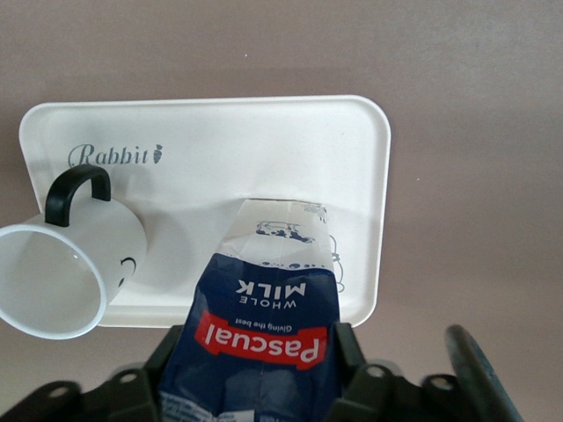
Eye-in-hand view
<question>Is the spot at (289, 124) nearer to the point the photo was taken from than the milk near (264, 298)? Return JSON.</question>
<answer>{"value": false}</answer>
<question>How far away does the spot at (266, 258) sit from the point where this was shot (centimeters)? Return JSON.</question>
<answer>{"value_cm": 17.1}</answer>
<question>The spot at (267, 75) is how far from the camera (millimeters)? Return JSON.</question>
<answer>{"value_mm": 268}</answer>
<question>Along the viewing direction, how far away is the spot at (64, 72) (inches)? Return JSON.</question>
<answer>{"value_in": 10.8}</answer>
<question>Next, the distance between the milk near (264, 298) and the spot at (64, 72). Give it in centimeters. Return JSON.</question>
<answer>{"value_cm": 26.2}</answer>
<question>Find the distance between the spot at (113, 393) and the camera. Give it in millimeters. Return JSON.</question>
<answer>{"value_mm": 103}</answer>
